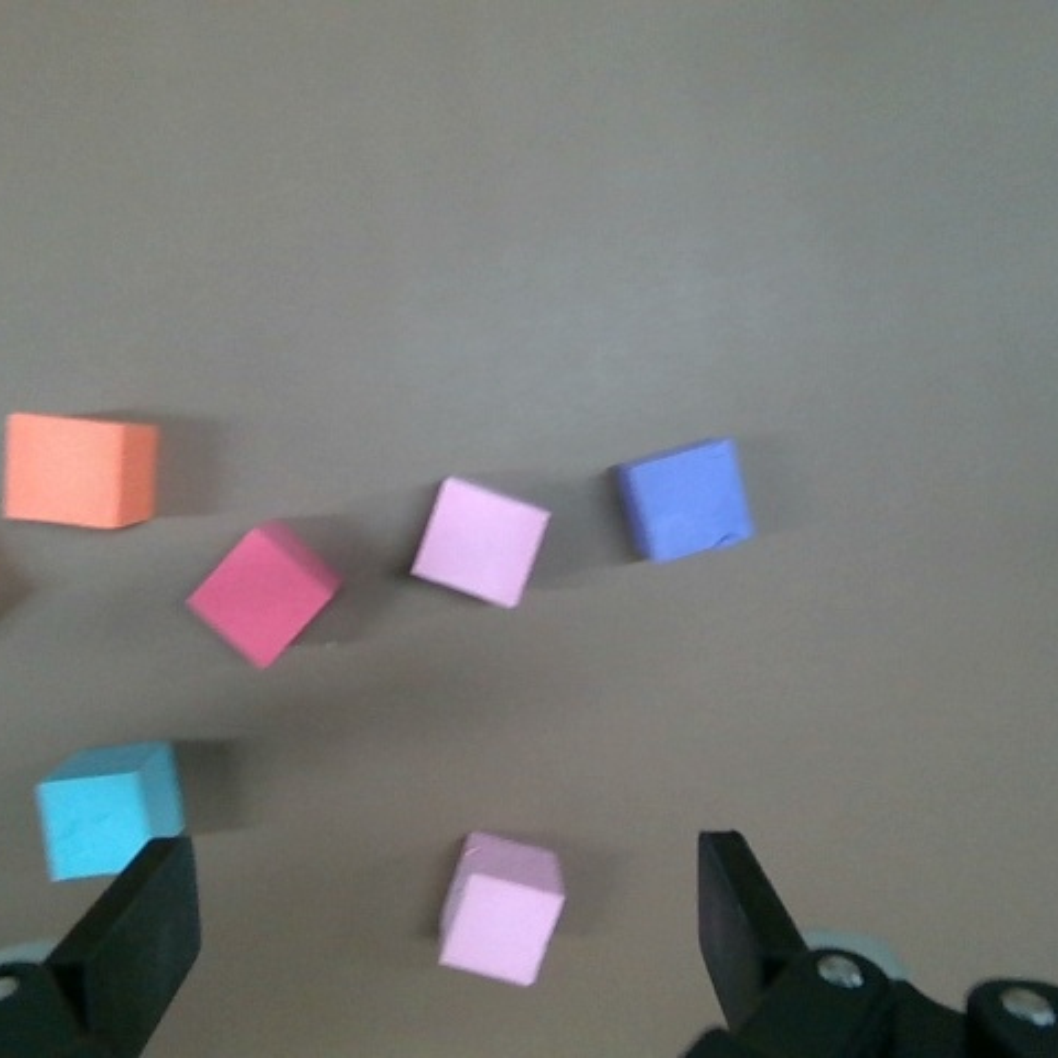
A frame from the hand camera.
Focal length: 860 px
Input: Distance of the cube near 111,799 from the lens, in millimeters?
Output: 500mm
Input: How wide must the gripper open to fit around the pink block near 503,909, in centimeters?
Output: 6.7cm
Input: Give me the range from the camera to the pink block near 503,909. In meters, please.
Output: 0.514m
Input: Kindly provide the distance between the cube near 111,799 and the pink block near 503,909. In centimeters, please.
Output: 24.2cm
